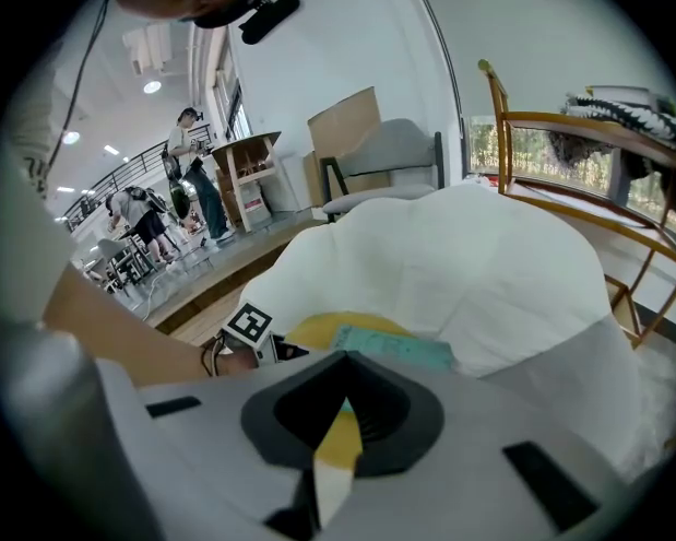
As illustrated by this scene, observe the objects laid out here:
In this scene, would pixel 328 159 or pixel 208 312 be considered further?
pixel 208 312

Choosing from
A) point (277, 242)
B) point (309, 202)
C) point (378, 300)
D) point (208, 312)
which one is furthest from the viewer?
point (309, 202)

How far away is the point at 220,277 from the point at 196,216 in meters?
4.923

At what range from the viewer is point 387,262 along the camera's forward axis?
1.396ft

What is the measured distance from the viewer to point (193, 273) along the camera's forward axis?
1076 mm

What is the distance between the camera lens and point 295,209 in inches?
62.06

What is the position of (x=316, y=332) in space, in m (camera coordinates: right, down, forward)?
(-0.059, 0.167, 0.425)

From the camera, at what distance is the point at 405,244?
15.55 inches

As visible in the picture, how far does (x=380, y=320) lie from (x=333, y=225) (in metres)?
0.328

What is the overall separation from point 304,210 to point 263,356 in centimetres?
148.2

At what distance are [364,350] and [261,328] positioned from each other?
0.203 meters

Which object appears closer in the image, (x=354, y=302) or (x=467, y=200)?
(x=467, y=200)

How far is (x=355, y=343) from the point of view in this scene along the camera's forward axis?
33.4cm

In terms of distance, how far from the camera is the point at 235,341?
23.1 cm

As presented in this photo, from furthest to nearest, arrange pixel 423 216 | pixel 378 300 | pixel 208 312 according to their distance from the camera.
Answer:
1. pixel 208 312
2. pixel 378 300
3. pixel 423 216

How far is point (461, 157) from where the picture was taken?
656 mm

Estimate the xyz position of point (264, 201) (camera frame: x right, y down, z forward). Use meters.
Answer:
(-0.991, -0.925, 2.044)

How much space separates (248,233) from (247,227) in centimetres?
5.3

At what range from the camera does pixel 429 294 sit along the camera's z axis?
0.350 metres

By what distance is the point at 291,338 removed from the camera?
0.405 m

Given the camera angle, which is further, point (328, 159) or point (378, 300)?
point (328, 159)

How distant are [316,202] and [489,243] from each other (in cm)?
143.5

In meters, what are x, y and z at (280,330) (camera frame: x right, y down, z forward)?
(-0.157, 0.162, 0.421)
